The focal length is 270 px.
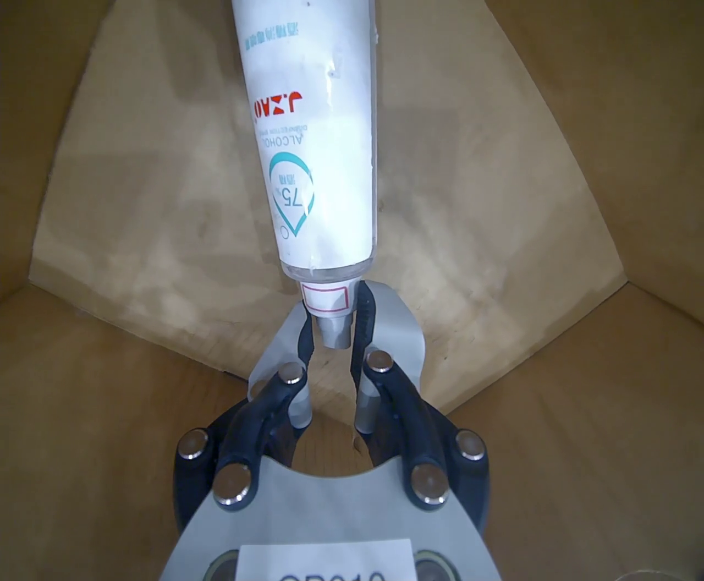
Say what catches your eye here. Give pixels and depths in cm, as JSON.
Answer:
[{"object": "white bottle", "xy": [319, 137], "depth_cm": 7.5}]

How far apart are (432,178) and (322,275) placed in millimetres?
72

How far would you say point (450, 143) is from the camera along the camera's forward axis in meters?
0.113

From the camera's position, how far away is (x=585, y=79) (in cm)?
8.6

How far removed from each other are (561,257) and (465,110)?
10.3 cm

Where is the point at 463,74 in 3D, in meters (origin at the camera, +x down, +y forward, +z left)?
(-0.083, 0.100, -0.046)

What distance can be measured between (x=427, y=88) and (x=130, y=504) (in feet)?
0.643

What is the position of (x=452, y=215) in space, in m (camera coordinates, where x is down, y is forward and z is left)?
(-0.034, 0.130, -0.052)

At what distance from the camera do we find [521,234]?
5.46 inches

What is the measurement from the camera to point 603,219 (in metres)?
0.136

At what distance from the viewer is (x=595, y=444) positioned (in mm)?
122

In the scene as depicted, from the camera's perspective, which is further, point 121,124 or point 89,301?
point 89,301

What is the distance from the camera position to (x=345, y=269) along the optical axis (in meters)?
0.089

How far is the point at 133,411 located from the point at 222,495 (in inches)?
3.68

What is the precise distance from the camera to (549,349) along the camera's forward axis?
17.2cm

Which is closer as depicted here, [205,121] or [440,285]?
[205,121]

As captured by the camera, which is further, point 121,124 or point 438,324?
point 438,324

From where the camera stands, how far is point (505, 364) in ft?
0.605
